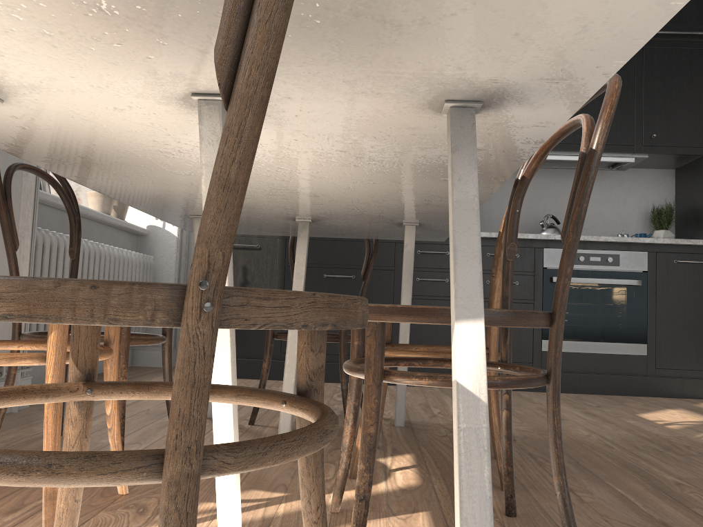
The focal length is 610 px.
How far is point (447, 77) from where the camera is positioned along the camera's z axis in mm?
811

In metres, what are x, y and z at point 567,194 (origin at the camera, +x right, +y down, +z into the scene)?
(1.54, -0.49, 4.36)

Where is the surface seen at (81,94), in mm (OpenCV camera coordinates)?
(-412, -258, 937)

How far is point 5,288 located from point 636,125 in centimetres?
423

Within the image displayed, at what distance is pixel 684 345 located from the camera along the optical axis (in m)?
3.65

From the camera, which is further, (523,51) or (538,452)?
(538,452)

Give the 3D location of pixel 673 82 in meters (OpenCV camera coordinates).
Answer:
(2.09, -1.17, 3.98)

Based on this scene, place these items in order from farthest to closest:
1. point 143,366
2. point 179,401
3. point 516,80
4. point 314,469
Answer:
point 143,366 → point 516,80 → point 314,469 → point 179,401

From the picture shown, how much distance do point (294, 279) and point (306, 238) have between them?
0.16 m

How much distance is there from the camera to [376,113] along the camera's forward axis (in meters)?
0.97

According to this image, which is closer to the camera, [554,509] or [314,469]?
[314,469]

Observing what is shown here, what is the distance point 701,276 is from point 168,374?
3.22 meters

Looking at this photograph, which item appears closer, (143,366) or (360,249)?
(360,249)

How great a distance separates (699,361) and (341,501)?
3.13 metres

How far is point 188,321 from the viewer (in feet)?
1.27

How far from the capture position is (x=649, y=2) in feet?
1.97

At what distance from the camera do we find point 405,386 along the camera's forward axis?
2302 millimetres

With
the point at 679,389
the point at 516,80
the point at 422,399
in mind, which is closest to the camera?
the point at 516,80

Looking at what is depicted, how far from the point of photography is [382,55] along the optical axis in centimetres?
75

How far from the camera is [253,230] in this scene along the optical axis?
2505 millimetres

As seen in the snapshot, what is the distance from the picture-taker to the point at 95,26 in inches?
27.6

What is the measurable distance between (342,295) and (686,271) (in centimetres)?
377

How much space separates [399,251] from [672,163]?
6.65 ft
